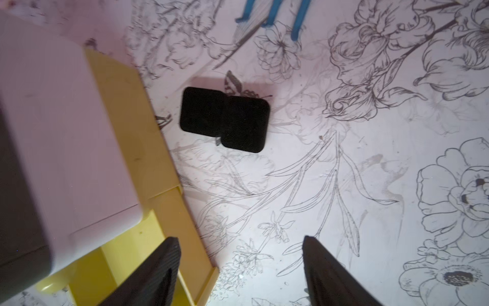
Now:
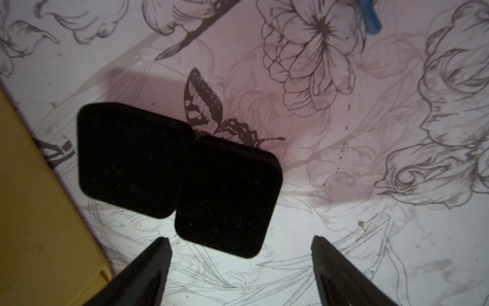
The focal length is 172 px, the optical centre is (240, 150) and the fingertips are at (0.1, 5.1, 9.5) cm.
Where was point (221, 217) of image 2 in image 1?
[242, 128]
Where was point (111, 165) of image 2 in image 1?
[194, 110]
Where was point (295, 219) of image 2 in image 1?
[283, 140]
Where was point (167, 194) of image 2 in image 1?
[217, 121]
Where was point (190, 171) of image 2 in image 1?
[228, 108]
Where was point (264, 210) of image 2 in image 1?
[261, 122]
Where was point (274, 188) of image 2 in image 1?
[265, 109]
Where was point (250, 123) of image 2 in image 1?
[255, 90]
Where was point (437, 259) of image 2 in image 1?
[373, 155]
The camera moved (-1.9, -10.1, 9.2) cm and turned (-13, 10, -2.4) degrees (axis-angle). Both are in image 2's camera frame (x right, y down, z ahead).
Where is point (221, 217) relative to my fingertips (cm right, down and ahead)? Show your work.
Same point in image 1: (242, 128)
Lens distortion: small
With the camera's turn undone = (242, 128) rotated by (13, -10, 2.4) degrees = (213, 85)
Shift in y = 85 - 217 = -132 px
Pixels from centre = 85 - 150 = -65 px
Depth = (focal length × move down - pixels from centre × move ahead) / shift = (172 × (-10.1) - (-65) × 9.2) / (-132) = (-1737.2 - (-598)) / (-132) = -1139.2 / (-132) = 8.6 cm
Right of the camera ≈ -0.9 cm
Down from the camera ≈ 3.2 cm
Offset = (right, down, depth) - fingertips = (-0.9, 3.2, 8.6) - (0.1, 5.1, 9.5) = (-1.0, -1.9, -0.9) cm
Between the fingers? no
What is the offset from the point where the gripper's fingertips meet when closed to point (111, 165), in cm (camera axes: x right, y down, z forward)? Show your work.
Same point in image 1: (194, 110)
Lens distortion: small
With the camera's turn undone = (194, 110) rotated by (13, -10, 2.4) degrees = (157, 58)
Shift in y = 58 - 165 = -107 px
Pixels from centre = 58 - 150 = -92 px
Depth = (focal length × move down - pixels from centre × move ahead) / shift = (172 × (-10.1) - (-92) × 9.2) / (-107) = (-1737.2 - (-846.4)) / (-107) = -890.8 / (-107) = 8.3 cm
Right of the camera = (x - centre x) × depth / focal length = (111 - 240) × 8.3 / 172 = -6.2 cm
Down from the camera = (y - centre y) × depth / focal length = (165 - 150) × 8.3 / 172 = 0.7 cm
Offset = (right, down, depth) - fingertips = (-6.2, 0.7, 8.3) - (0.1, 5.1, 9.5) = (-6.3, -4.4, -1.2) cm
Between the fingers? no
